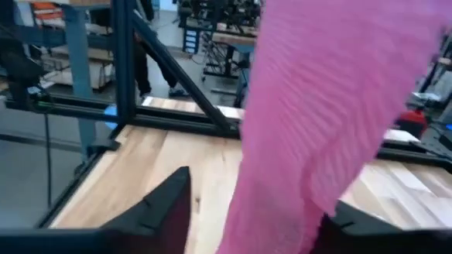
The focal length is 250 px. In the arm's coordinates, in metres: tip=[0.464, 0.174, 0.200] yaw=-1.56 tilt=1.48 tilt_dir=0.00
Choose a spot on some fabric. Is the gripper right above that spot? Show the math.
Fabric: at (313, 31)
Where the gripper would land: below the image
Error right in the image ≈ 0.009 m
Error up in the image ≈ -0.028 m (measured in the arm's xy plane; from this camera angle, the point appears above the landing spot)
Image right, in the arm's axes = (cos(yaw), sin(yaw)) = (cos(-1.56), sin(-1.56)) = (0.011, -1.000)
Image up, in the arm's axes = (-sin(yaw), cos(yaw)) = (1.000, 0.011)
Move = error right × image right + error up × image up = 0.009 × (0.011, -1.000) + (-0.028) × (1.000, 0.011) = (-0.028, -0.009) m
Target = tip + move = (0.464, 0.174) + (-0.028, -0.009) = (0.436, 0.165) m
Length of the move = √((-0.028)² + (-0.009)²) = 0.029 m
Lined up (within 0.02 m)? 0.029 ≥ 0.02, so no
